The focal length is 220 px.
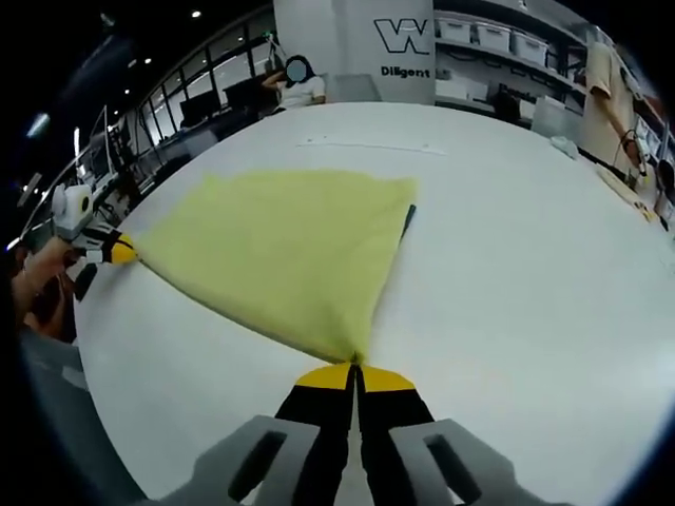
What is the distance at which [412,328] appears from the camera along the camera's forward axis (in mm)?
136

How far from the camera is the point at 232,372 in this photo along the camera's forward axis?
0.401 ft

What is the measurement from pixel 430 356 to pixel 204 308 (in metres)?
0.18

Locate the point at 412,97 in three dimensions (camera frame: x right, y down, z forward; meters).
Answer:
(0.682, -1.798, 1.843)

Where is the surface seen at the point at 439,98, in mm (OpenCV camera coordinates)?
(733, -1354, 1343)

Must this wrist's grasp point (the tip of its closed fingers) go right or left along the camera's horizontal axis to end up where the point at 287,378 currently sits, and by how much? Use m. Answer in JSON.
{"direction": "left", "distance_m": 0.050}

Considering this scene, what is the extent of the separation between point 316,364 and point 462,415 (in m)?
0.09

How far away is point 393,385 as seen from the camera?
0.268 feet

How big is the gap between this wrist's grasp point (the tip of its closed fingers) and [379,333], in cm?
1.5

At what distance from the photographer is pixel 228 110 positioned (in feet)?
6.47

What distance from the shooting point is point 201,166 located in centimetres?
45.7

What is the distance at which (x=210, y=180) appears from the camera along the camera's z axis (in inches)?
13.25

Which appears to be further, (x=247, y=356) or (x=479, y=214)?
(x=479, y=214)

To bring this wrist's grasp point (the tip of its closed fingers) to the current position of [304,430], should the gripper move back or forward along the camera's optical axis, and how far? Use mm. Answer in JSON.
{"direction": "back", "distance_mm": 75}

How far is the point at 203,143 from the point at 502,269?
7.848 ft

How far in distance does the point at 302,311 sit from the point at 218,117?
8.451 ft

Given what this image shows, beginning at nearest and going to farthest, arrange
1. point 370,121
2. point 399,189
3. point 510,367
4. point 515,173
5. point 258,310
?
point 510,367
point 258,310
point 399,189
point 515,173
point 370,121

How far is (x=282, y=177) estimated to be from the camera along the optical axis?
289mm

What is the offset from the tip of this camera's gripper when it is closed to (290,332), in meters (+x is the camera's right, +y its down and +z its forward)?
(-0.051, -0.009, 0.011)

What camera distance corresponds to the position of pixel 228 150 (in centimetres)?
50.3

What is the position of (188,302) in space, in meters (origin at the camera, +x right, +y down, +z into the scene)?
(-0.150, 0.036, 0.164)

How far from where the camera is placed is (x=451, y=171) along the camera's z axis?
0.27m

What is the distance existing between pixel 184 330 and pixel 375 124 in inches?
21.59

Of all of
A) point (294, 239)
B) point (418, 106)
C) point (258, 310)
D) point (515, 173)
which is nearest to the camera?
point (258, 310)

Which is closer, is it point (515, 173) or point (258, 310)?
point (258, 310)

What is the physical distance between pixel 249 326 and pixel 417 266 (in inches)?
5.33

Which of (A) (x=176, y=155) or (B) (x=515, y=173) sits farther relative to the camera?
(A) (x=176, y=155)
